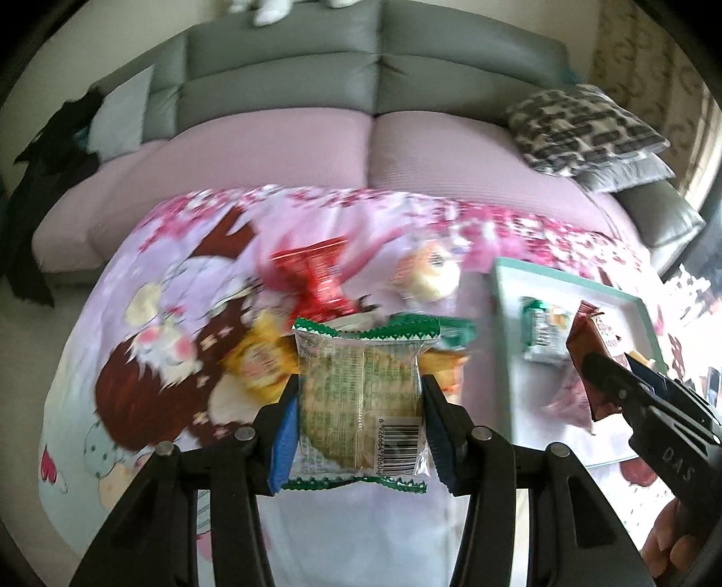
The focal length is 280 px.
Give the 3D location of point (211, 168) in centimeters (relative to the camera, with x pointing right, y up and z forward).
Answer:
(-32.6, 31.3, 49.0)

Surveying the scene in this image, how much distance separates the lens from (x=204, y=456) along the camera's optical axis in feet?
0.222

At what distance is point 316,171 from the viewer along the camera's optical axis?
473 mm

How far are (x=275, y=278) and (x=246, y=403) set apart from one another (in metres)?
0.138

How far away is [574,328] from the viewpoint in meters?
0.149

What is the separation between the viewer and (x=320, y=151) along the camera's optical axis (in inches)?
20.50

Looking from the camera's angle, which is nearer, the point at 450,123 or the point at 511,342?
the point at 511,342

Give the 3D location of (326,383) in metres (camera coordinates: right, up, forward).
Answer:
(-0.013, -0.028, 0.104)

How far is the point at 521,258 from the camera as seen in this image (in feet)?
1.071

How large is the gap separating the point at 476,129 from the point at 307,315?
725 millimetres

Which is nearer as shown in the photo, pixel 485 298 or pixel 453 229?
pixel 485 298

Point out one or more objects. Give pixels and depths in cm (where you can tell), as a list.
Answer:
- cartoon cloth (158, 361): 22.8 cm
- green wrapper (451, 330): 22.3 cm
- teal-rimmed tray (569, 282): 28.8 cm
- yellow bag (260, 366): 19.1 cm
- clear biscuit packet (361, 398)
- pale round bun (427, 273): 25.7 cm

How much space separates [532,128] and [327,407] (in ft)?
2.439

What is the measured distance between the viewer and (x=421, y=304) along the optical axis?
0.282 metres

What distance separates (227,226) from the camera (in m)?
0.338

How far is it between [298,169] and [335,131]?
0.743ft

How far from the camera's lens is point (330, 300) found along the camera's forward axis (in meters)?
0.247
